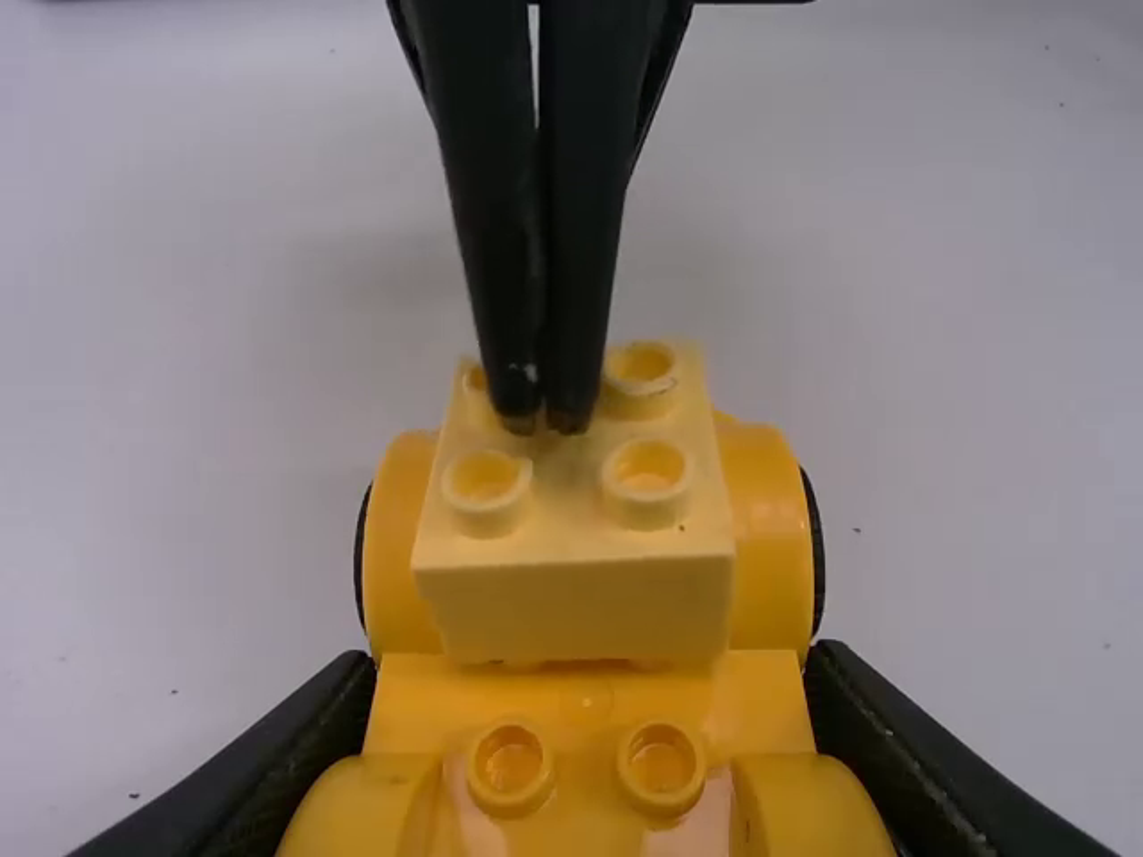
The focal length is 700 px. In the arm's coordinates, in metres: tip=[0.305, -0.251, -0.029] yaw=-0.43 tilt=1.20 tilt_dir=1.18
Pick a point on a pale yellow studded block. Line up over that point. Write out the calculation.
Pale yellow studded block: pixel (581, 599)
Going straight down, the gripper lands at: (590, 688)
Error right in the image ≈ 0.002 m
Error up in the image ≈ -0.002 m
Image right, in the arm's axes = (cos(yaw), sin(yaw)) = (cos(-0.43), sin(-0.43)) = (0.909, -0.417)
Image up, in the arm's axes = (-sin(yaw), cos(yaw)) = (0.417, 0.909)
Move = error right × image right + error up × image up = 0.002 × (0.909, -0.417) + (-0.002) × (0.417, 0.909) = (0.001, -0.003) m
Target = tip + move = (0.305, -0.251) + (0.001, -0.003) = (0.306, -0.254) m
Distance to move = √(0.001² + (-0.003)²) = 0.003 m
Lined up before the move (within 0.02 m)? 0.003 < 0.02, so yes
